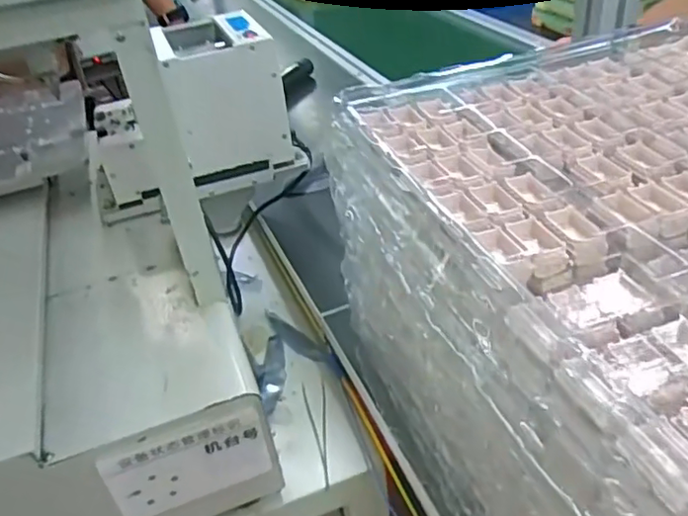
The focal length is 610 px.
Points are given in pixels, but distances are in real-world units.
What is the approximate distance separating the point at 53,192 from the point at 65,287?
0.646 ft

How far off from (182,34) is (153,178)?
0.971ft

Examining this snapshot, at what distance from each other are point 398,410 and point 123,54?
328 mm

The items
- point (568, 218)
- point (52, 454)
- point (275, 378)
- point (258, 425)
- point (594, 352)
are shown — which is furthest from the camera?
point (275, 378)

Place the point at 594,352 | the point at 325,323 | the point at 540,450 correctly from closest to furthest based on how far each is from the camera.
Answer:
the point at 540,450 < the point at 594,352 < the point at 325,323

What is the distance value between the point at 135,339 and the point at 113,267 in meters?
0.111

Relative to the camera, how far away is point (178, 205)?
48.4cm

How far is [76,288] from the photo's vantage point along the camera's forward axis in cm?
58.1

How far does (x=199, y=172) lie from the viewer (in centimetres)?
66.7

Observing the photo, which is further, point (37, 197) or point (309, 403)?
point (37, 197)

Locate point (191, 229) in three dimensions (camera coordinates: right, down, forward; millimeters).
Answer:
(-125, -23, 500)

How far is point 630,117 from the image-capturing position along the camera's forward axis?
0.428 metres

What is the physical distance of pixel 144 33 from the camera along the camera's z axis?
41.3cm

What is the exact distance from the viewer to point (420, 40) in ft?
6.258

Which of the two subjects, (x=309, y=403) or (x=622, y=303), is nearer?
(x=622, y=303)

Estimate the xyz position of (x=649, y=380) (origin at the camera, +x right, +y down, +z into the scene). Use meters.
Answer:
(0.134, 0.054, 0.268)

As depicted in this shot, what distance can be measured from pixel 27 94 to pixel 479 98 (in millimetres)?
661

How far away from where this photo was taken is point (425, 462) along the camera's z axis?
17.53 inches

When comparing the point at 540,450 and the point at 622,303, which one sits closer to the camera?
the point at 540,450

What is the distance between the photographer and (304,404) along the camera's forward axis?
2.105 ft

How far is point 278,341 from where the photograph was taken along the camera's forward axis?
0.715 metres

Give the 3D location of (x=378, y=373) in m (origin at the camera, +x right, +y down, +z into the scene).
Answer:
(0.029, 0.097, 0.514)

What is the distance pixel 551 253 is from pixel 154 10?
3.737 ft
